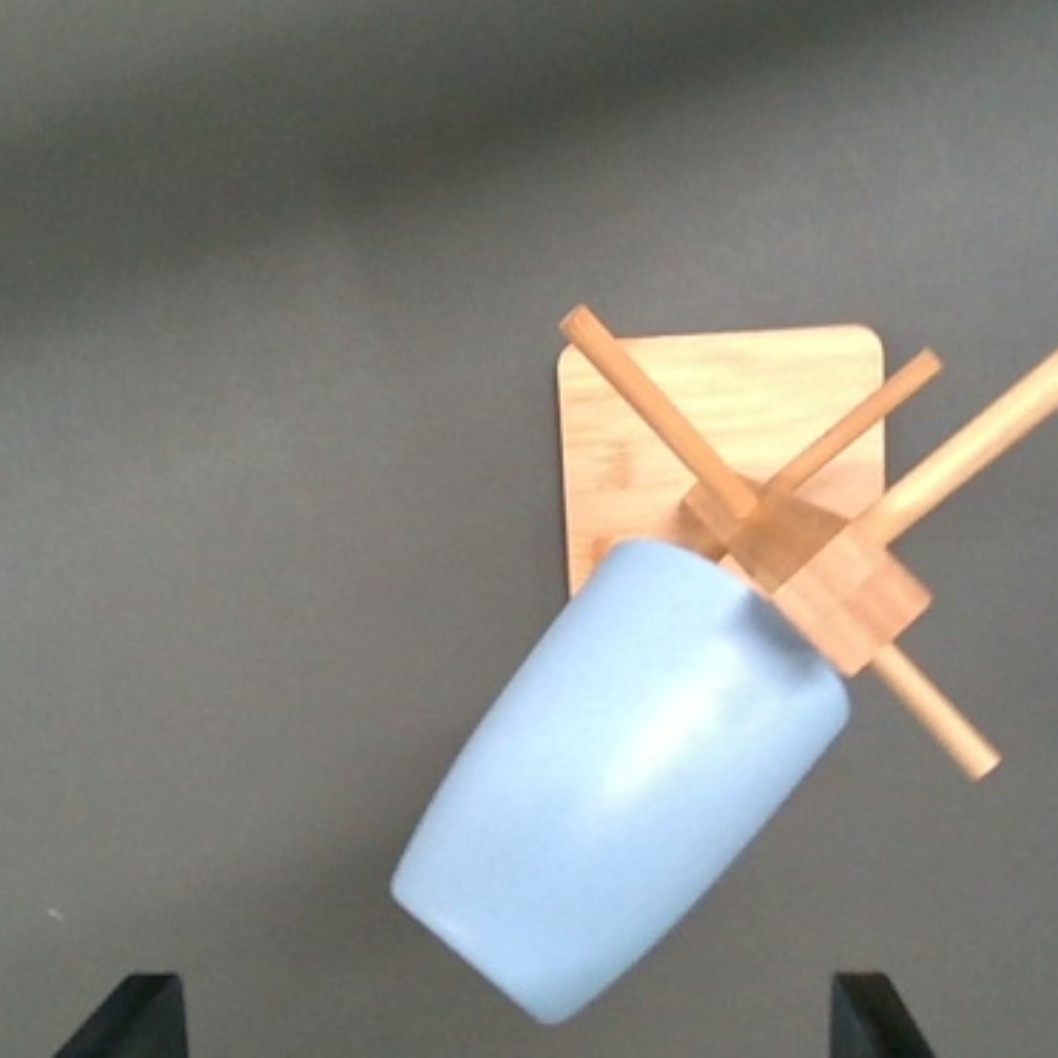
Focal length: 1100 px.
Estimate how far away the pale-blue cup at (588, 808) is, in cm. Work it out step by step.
True size ≈ 10.5 cm
Endpoints: (466, 958), (760, 599)
Apparent size = √((760 − 466)² + (958 − 599)²) = 464 px
Distance from the camera = focal length × true size / apparent size = 1100 × 10.5 / 464 = 24.9 cm
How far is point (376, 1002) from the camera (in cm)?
62.3
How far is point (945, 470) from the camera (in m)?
0.255
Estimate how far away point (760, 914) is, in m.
0.603
